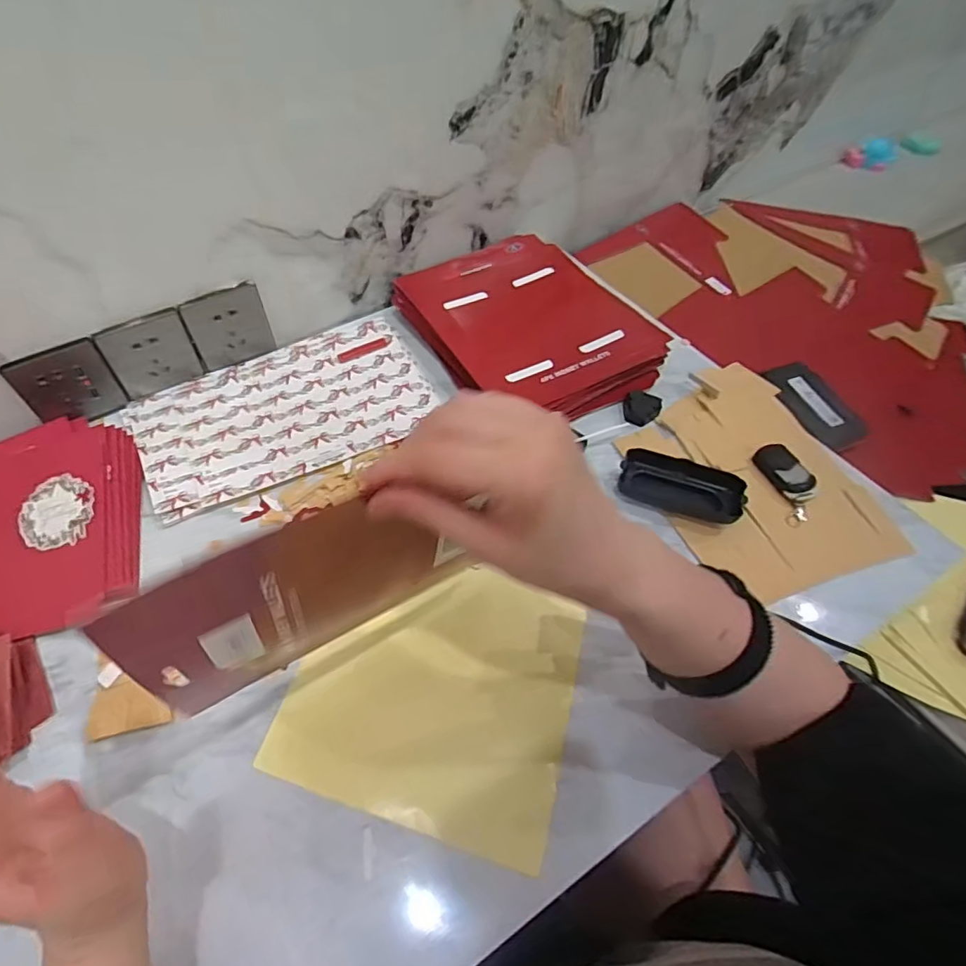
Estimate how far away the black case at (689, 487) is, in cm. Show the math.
Opposite edges: (620, 473), (745, 503)
Physical size ~ 12.3 cm
Size in pixels = sqrt((745 - 620)**2 + (503 - 473)**2) = 129 px
Focal length ~ 550 px
Distance = focal length * physical size / size in pixels = 550 * 12.3 / 129 = 52.4 cm
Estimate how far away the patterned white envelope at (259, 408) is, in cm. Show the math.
Opposite edges: (142, 471), (422, 368)
Physical size ~ 32.4 cm
Size in pixels = sqrt((422 - 142)**2 + (471 - 368)**2) = 298 px
Distance = focal length * physical size / size in pixels = 550 * 32.4 / 298 = 59.8 cm
